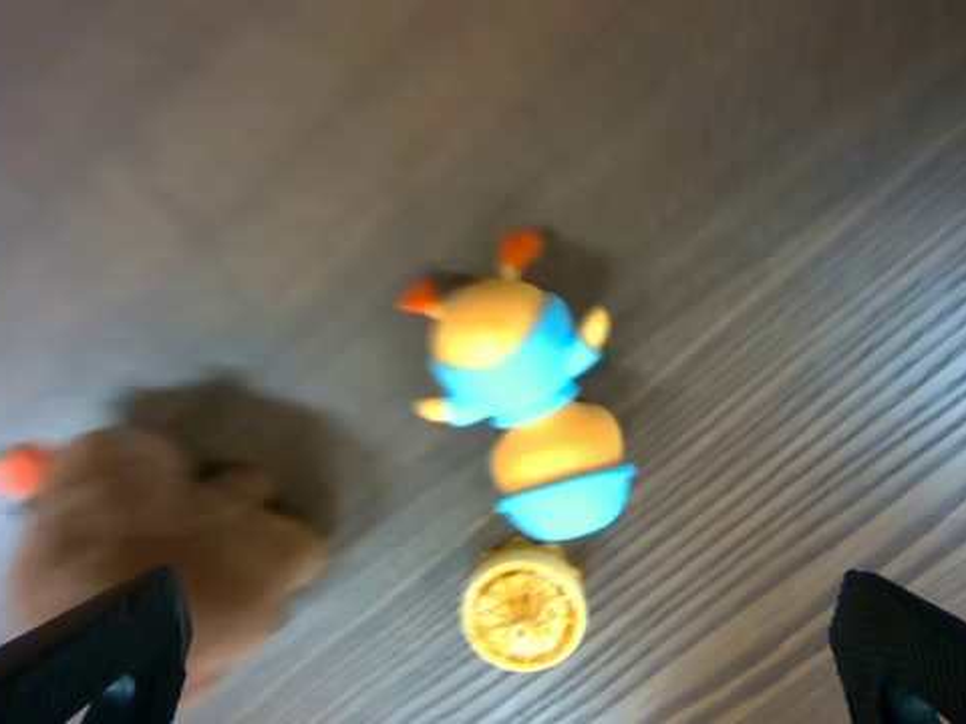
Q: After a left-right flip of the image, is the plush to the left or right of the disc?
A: right
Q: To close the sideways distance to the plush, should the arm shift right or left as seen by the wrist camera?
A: left
